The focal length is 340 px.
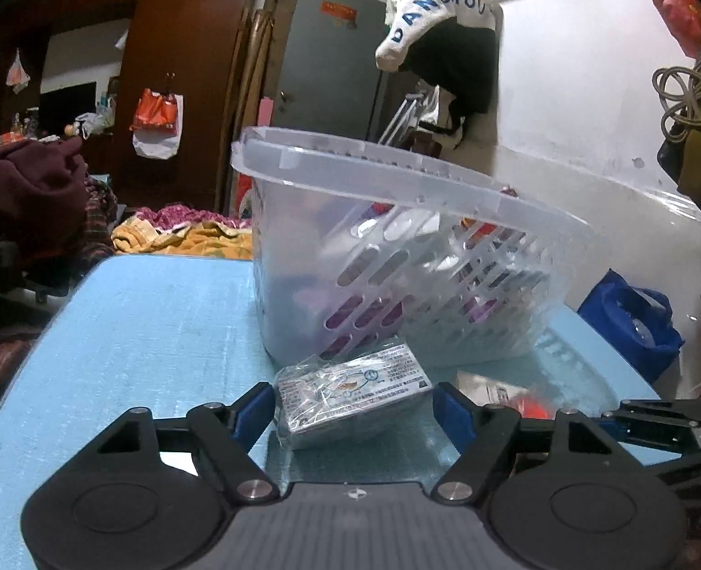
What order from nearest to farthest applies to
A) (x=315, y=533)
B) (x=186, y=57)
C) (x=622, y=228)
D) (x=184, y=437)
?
(x=315, y=533)
(x=184, y=437)
(x=622, y=228)
(x=186, y=57)

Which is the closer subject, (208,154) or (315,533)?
(315,533)

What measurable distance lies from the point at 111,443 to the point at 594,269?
95.8 cm

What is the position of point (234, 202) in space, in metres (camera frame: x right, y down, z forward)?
(-0.830, -0.601, 2.295)

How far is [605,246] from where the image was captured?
2.239ft

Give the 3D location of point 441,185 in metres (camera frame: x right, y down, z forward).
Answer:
(0.040, -0.045, 0.143)

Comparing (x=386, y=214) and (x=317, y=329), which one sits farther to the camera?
(x=317, y=329)

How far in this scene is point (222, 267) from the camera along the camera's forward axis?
0.306m

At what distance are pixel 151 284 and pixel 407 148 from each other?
5.475 ft

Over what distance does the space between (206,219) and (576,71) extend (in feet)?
4.226

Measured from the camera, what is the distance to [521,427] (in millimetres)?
83

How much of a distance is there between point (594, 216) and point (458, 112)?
2.253 feet

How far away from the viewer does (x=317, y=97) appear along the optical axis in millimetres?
2254

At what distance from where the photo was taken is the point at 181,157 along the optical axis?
1.919 metres

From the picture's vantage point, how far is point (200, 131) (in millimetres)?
1880

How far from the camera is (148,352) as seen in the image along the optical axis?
0.185 meters

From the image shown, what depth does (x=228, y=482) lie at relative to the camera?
0.059m

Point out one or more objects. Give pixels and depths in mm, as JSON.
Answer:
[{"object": "wrapped box", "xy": [350, 398], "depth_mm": 128}]
